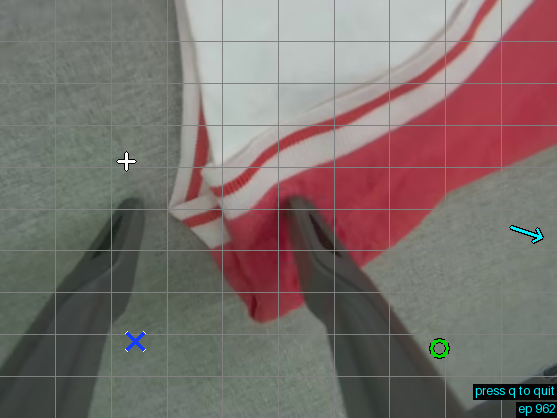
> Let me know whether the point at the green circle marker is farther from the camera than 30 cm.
No
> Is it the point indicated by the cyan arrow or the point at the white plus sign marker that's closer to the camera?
The point at the white plus sign marker
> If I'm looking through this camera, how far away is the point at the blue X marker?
11.7 cm
